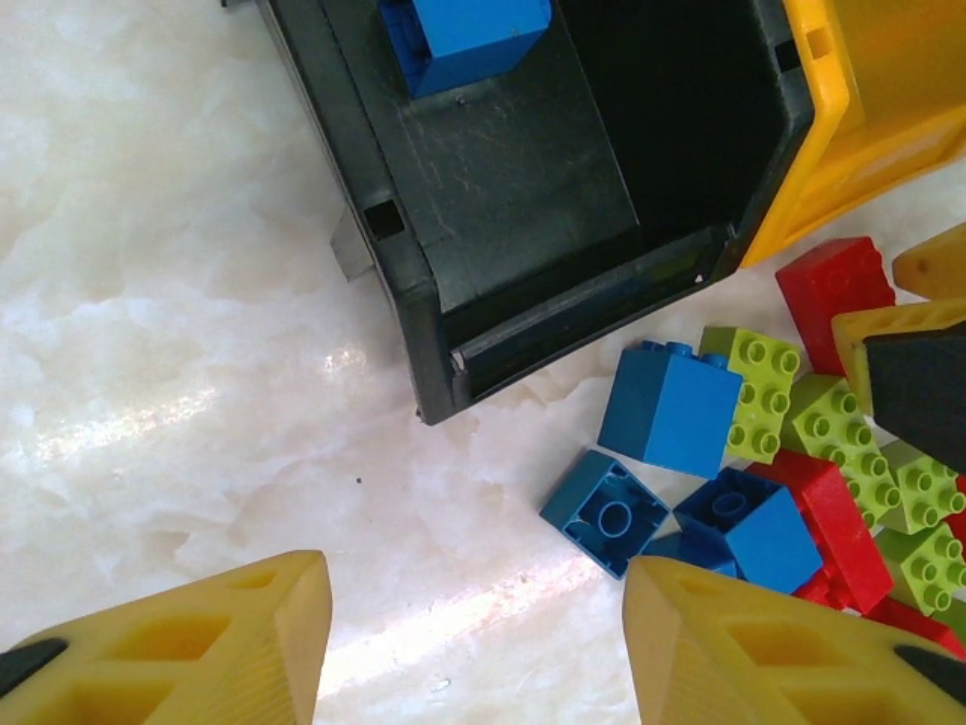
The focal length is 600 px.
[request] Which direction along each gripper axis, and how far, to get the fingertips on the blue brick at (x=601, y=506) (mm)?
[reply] 44 right, 64 down, 98 forward
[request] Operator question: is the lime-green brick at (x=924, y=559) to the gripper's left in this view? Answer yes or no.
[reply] No.
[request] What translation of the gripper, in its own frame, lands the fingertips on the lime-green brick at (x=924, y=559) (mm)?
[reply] 195 right, 116 down, 126 forward
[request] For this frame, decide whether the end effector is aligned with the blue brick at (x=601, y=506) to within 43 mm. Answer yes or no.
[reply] No.
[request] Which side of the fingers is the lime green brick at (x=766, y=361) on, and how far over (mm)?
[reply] 110 right
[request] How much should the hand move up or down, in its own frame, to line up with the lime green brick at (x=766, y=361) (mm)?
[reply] 25 down
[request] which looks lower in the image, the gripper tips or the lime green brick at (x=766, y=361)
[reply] The gripper tips.
